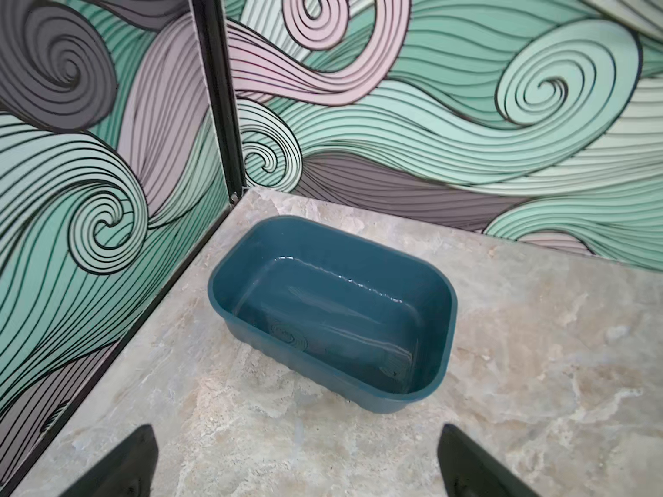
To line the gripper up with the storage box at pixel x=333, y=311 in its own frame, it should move 2 inches right and 5 inches down.
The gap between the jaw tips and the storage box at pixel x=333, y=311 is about 11 inches.
